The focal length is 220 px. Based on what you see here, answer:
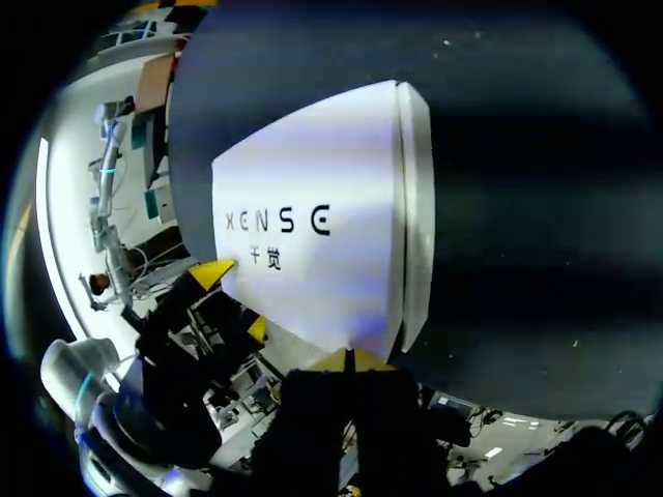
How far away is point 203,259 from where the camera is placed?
0.44 m

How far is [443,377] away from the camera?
0.527ft

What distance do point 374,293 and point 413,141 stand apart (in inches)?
2.71

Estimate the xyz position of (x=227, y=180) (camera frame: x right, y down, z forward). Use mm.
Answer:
(-103, -73, 156)

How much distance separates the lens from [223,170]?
0.16m

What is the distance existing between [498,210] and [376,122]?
79mm

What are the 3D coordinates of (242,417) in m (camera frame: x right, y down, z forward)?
(-2.109, 3.096, 3.243)

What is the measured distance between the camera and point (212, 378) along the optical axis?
0.14 meters

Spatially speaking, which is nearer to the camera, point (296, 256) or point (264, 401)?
point (296, 256)

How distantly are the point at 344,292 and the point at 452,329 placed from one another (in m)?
0.09

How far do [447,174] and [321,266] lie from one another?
0.09m

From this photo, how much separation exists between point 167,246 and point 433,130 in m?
2.62

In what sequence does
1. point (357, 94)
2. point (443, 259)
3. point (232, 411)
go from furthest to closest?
point (232, 411) > point (443, 259) > point (357, 94)

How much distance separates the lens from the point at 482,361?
0.13 meters

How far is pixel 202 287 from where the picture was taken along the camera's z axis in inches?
5.50

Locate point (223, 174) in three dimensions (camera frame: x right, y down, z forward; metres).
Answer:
(-0.111, -0.082, 0.160)

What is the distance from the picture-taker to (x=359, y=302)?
0.10 meters

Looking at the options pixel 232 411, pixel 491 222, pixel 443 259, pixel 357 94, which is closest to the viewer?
pixel 357 94

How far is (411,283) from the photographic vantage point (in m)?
0.10

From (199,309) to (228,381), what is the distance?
106.43 inches

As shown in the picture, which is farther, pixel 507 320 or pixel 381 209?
pixel 507 320

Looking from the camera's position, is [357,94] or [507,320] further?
[507,320]

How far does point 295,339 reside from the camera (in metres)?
1.99
